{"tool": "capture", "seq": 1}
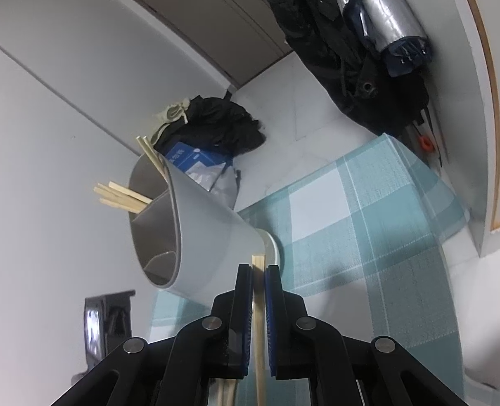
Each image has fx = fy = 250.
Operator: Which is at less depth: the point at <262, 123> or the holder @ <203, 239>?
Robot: The holder @ <203, 239>.
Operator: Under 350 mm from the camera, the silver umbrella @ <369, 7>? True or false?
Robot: True.
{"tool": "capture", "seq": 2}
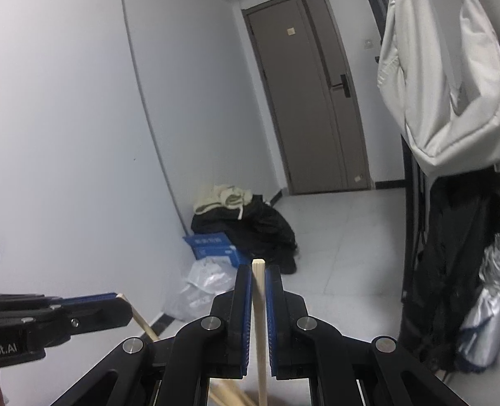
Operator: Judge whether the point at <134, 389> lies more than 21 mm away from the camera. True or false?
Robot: True.
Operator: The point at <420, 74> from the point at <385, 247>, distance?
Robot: 1324 mm.
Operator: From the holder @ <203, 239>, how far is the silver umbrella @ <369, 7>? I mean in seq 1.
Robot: 306 mm.
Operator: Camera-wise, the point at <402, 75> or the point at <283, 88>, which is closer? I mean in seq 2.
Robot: The point at <402, 75>.
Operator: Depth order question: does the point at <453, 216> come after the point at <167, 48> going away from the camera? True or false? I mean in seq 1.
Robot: False.
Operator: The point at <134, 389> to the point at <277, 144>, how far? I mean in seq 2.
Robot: 2528 mm.
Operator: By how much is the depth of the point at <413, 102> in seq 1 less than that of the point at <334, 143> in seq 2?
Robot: 1909 mm.
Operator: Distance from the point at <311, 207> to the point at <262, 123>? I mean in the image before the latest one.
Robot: 1383 mm.
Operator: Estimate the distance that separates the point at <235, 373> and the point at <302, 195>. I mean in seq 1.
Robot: 266 mm.
